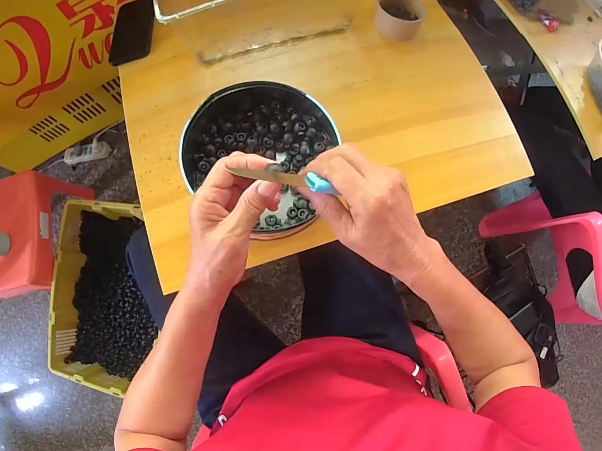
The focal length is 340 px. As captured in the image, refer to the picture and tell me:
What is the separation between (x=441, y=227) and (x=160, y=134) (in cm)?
82.9

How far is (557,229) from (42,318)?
156.0cm

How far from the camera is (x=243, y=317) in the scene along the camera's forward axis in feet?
1.74

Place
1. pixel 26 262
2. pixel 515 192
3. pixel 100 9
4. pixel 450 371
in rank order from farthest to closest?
pixel 515 192 → pixel 26 262 → pixel 100 9 → pixel 450 371

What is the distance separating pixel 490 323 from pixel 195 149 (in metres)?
0.41

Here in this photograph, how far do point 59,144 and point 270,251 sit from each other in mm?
991

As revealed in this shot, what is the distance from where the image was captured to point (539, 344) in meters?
0.55

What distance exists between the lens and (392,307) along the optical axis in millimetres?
551

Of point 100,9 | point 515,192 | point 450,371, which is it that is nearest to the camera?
point 450,371

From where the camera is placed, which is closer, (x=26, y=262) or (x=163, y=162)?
(x=163, y=162)

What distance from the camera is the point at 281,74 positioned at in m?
0.48

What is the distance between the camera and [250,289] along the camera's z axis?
0.95 m

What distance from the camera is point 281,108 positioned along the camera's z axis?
44.3 cm

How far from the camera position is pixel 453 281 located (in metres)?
0.30

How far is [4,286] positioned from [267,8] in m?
0.90

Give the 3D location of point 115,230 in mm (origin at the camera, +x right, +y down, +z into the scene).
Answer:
(-508, 5, 830)

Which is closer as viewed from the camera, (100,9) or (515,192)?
(100,9)

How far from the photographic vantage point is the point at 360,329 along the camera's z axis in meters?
0.52

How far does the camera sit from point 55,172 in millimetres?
986

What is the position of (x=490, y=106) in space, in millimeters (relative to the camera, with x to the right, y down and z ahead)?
(315, -203, 474)

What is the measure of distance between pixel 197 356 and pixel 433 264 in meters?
0.25

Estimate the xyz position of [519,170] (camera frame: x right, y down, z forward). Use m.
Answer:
(0.356, -0.096, 0.461)
